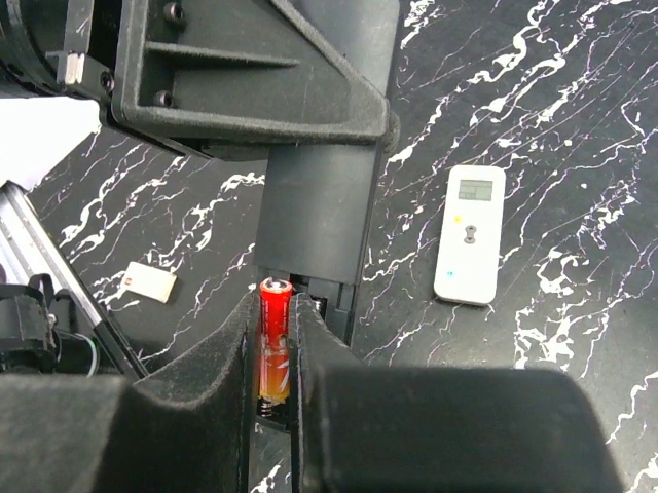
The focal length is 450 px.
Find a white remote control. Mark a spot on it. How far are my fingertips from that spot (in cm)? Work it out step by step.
Where the fingertips would meet: at (275, 304), depth ≈ 14.9 cm
White remote control: at (466, 274), depth ≈ 37.8 cm
Ahead = object depth - fingertip depth = 37.8 - 14.9 = 22.9 cm
Right of the fingertips ≈ 15.0 cm
Down from the fingertips ≈ 0.2 cm
Distance = sqrt(ahead^2 + right^2 + down^2) = sqrt(22.9^2 + 15.0^2 + 0.2^2) = 27.4 cm
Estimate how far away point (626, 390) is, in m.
0.331
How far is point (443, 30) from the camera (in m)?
0.521
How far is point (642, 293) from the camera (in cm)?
35.3
